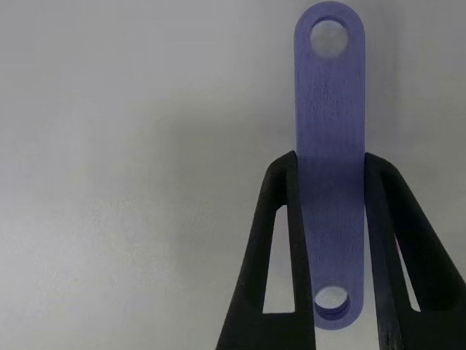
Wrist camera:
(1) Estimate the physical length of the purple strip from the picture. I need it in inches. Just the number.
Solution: 3.5
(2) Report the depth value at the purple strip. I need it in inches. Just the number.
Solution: 4.5
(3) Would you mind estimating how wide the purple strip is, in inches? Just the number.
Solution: 0.7
